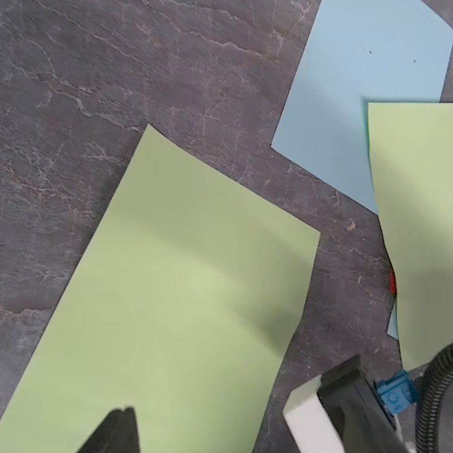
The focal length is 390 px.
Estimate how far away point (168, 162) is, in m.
0.247
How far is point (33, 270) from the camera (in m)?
0.209
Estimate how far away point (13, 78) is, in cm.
21.6
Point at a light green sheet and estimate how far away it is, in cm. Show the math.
Position in the image: (173, 323)
Edges: (53, 313), (262, 417)
Span in the image = sqrt((262 - 53)^2 + (417 - 313)^2) = 233 px
Actual span: about 14.3 cm
Depth = focal length * actual span / span in the image = 390 * 14.3 / 233 = 23.9 cm
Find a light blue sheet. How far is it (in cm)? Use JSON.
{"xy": [378, 43], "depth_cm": 34.1}
